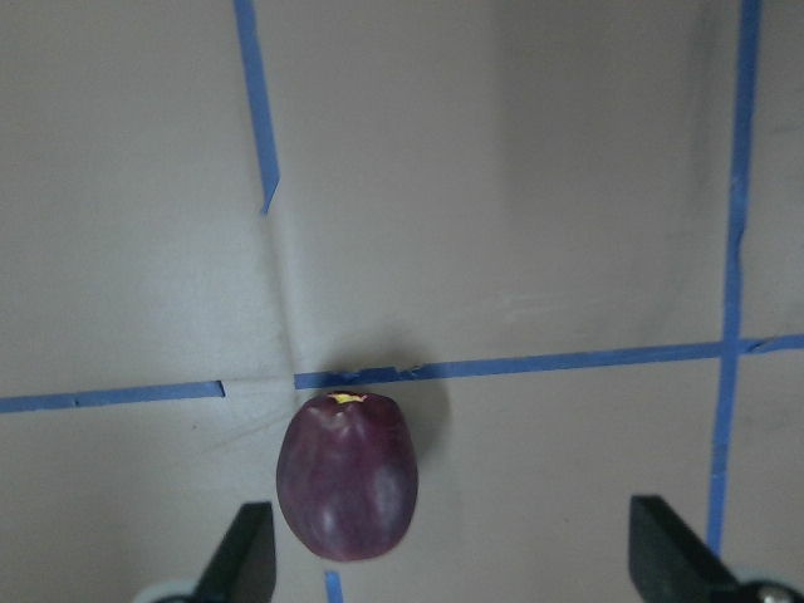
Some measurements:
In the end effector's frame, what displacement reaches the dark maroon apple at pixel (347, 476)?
0.040 m to the left; 0.042 m down; 0.123 m forward
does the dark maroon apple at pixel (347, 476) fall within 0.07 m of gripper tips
no
